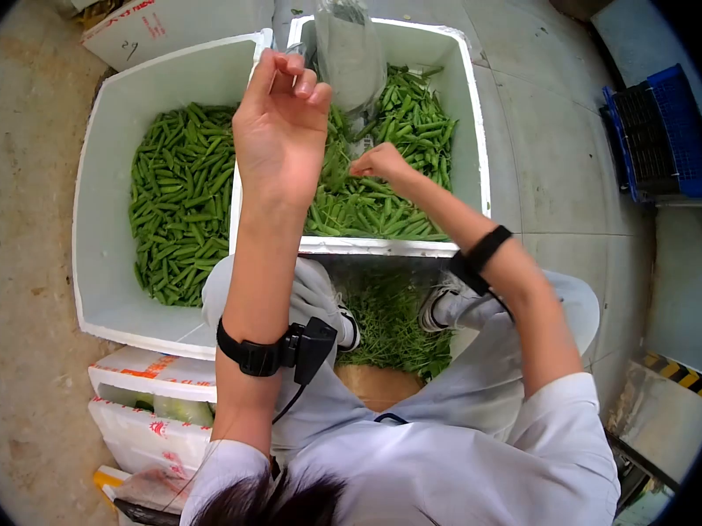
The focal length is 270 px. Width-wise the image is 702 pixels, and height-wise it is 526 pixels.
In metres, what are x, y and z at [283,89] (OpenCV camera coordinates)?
(-0.050, -0.134, 0.172)

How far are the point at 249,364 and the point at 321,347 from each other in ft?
0.226

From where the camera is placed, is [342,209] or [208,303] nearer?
[208,303]

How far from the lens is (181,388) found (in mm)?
374

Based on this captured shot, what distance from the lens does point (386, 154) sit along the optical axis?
37.5 cm

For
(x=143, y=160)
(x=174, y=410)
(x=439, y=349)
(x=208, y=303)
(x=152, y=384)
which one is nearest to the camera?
(x=208, y=303)

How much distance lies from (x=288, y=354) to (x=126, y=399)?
64.3 cm

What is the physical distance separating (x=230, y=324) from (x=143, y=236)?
549 millimetres

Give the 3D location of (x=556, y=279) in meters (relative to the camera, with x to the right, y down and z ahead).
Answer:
(0.306, 0.024, 0.313)

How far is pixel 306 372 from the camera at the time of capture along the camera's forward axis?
0.835 feet

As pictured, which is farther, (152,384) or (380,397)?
(380,397)

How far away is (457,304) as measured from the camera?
0.555 metres

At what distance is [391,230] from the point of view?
0.604 meters

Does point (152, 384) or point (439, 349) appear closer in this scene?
point (152, 384)

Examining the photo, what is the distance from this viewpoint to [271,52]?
0.445 ft

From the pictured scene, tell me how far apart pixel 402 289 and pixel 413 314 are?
7.9 cm

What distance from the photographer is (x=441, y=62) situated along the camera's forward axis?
1.838ft

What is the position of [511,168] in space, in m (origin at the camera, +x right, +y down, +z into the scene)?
(0.517, -0.300, 0.710)

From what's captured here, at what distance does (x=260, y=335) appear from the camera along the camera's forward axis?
210 mm

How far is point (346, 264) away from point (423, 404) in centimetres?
40.0

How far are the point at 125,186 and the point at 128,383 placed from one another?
47.9cm

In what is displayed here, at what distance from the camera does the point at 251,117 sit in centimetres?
14.8

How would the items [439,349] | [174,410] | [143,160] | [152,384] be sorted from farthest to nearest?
[439,349] → [143,160] → [174,410] → [152,384]
